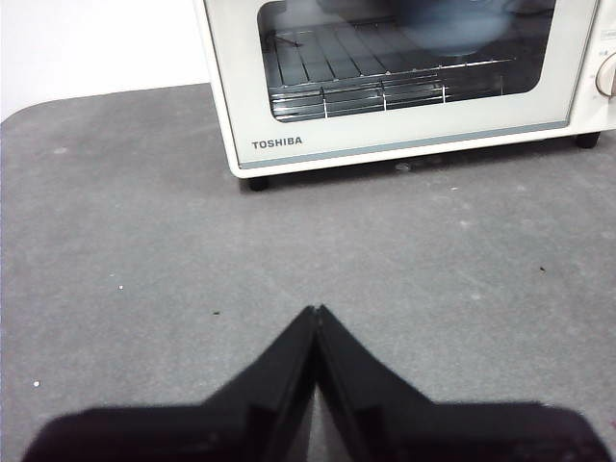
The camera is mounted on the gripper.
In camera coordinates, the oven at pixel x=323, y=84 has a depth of 34.3 cm.
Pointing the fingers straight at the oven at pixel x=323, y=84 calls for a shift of 0.6 cm right and 5.9 cm up.
